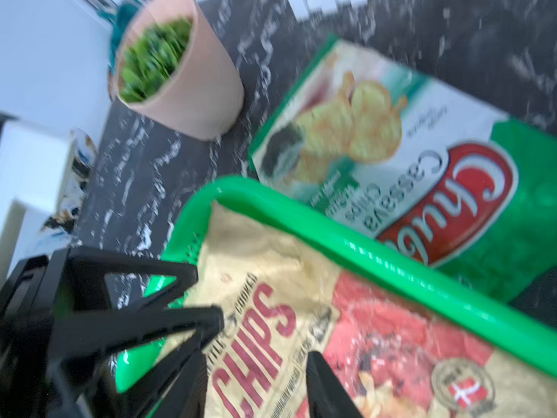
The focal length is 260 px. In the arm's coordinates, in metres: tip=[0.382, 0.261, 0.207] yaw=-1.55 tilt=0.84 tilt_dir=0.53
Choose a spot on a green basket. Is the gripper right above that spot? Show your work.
Green basket: pixel (335, 237)
Where the gripper would land: (326, 327)
Offset right in the image ≈ 0.011 m
Offset up in the image ≈ 0.059 m
Image right, in the arm's axes = (cos(yaw), sin(yaw)) = (cos(-1.55), sin(-1.55)) = (0.021, -1.000)
Image up, in the arm's axes = (-sin(yaw), cos(yaw)) = (1.000, 0.021)
Move = offset right * image right + offset up * image up = 0.011 * (0.021, -1.000) + 0.059 * (1.000, 0.021) = (0.059, -0.010) m
Goal = tip + move = (0.382, 0.261) + (0.059, -0.010) = (0.441, 0.251) m
Distance to move = sqrt(0.059^2 + (-0.010)^2) = 0.060 m
Lined up (within 0.02 m)? 0.060 >= 0.02, so no
